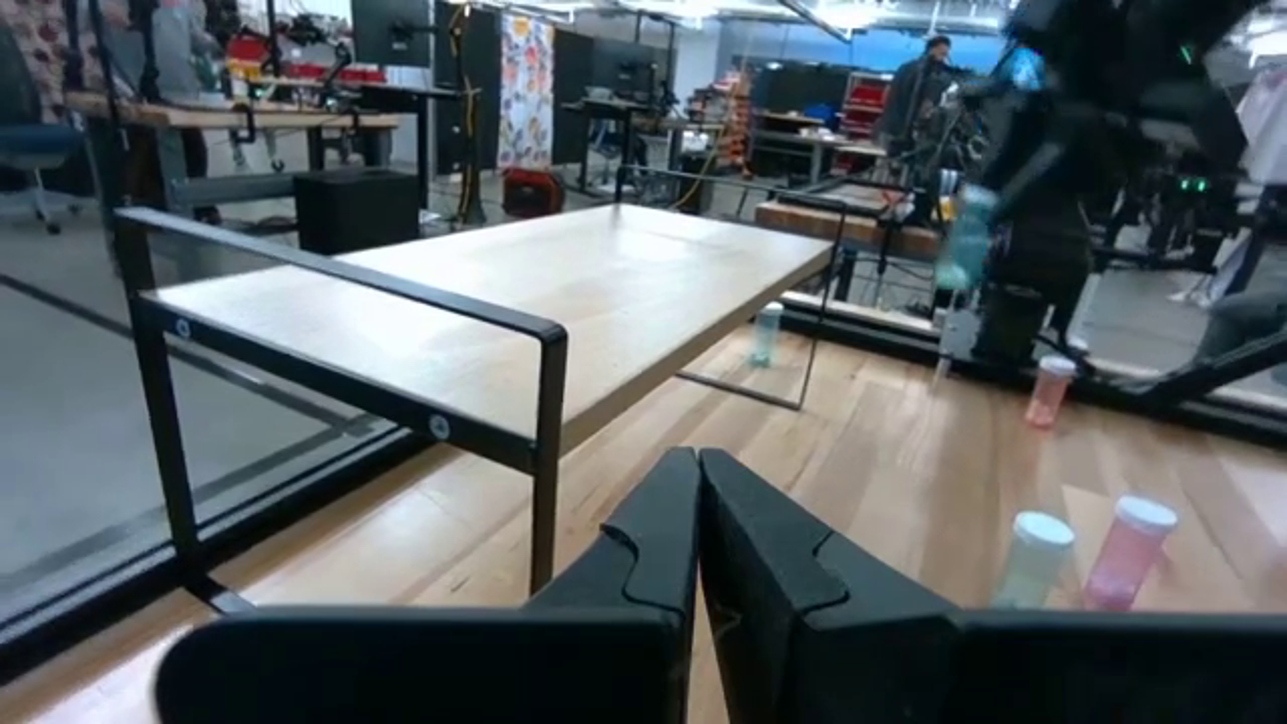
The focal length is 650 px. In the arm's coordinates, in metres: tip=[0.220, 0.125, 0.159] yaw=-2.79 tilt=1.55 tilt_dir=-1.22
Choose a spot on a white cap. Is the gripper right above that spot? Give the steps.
White cap: pixel (1141, 513)
Spot straight below the gripper: below the picture
Error right in the picture ≈ 0.259 m
Error up in the picture ≈ 0.192 m
Picture right, in the arm's axes = (cos(yaw), sin(yaw)) = (cos(-2.79), sin(-2.79)) = (-0.939, -0.344)
Picture up, in the arm's axes = (-sin(yaw), cos(yaw)) = (0.344, -0.939)
Move = error right × picture right + error up × picture up = 0.259 × (-0.939, -0.344) + 0.192 × (0.344, -0.939) = (-0.177, -0.269) m
New position = tip + move = (0.220, 0.125) + (-0.177, -0.269) = (0.043, -0.144) m
Length of the move = √((-0.177)² + (-0.269)²) = 0.322 m
Lined up (within 0.02 m)? 0.322 ≥ 0.02, so no
